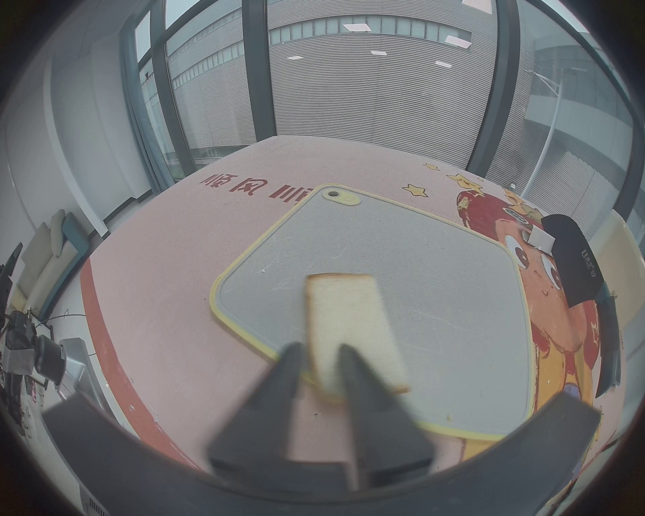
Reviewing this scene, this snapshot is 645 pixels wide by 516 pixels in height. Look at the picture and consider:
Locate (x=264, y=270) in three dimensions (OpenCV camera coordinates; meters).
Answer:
(-0.046, 0.010, 0.135)

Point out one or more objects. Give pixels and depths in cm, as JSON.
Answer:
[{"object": "golden-brown bread slice", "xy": [350, 323], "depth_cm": 9.8}]

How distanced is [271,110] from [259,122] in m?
0.131

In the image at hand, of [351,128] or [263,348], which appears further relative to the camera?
[351,128]

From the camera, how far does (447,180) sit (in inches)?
10.77

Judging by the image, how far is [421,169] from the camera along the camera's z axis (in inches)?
11.66

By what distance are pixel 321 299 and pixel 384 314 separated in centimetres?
4.2

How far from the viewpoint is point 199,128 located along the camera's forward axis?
55.05 inches

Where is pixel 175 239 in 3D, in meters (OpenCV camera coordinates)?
(-0.170, -0.022, 0.167)

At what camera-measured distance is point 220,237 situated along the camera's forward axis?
0.544ft

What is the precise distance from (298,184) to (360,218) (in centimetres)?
11.3

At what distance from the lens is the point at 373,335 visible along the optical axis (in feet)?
0.309

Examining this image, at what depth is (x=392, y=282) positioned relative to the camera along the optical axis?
127mm

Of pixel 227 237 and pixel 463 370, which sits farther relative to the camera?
pixel 227 237

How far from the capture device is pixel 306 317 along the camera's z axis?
10.6 centimetres

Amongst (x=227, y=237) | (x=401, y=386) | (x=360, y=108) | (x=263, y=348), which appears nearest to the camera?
(x=401, y=386)

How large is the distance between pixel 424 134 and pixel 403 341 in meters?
1.230

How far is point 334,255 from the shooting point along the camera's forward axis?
0.145 meters
